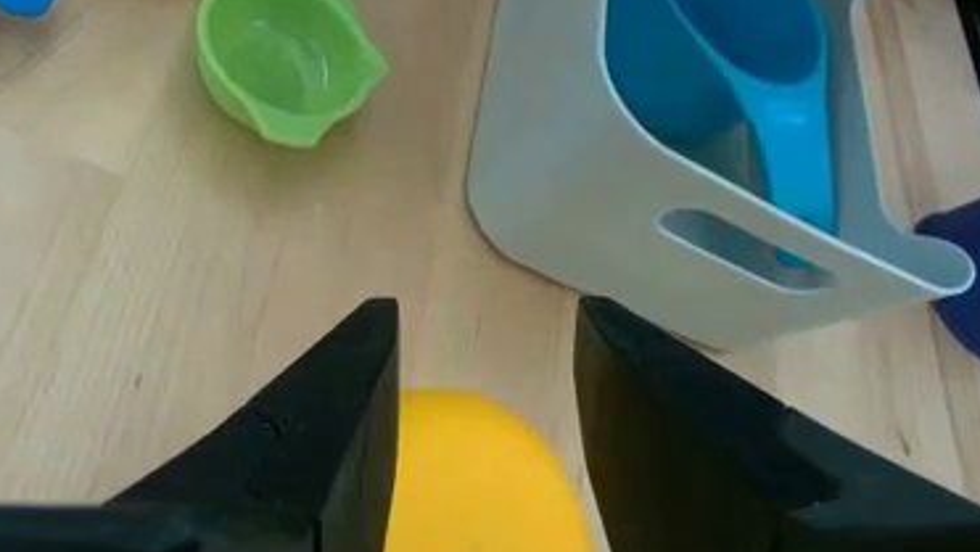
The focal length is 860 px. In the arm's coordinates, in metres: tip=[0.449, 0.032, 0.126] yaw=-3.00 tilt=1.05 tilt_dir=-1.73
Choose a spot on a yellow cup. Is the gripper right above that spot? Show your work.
Yellow cup: at (476, 487)
Going straight down, the gripper lands at: (208, 539)
Error right in the picture: about 0.045 m
Error up in the picture: about 0.007 m
Picture right, in the arm's axes = (cos(yaw), sin(yaw)) = (cos(-3.00), sin(-3.00)) = (-0.990, -0.141)
Picture up, in the arm's axes = (-sin(yaw), cos(yaw)) = (0.141, -0.990)
Move = error right * picture right + error up * picture up = 0.045 * (-0.990, -0.141) + 0.007 * (0.141, -0.990) = (-0.044, -0.013) m
Target = tip + move = (0.449, 0.032) + (-0.044, -0.013) = (0.405, 0.019) m
Length of the move = sqrt((-0.044)^2 + (-0.013)^2) = 0.046 m
Lined up (within 0.02 m)? 0.046 >= 0.02, so no
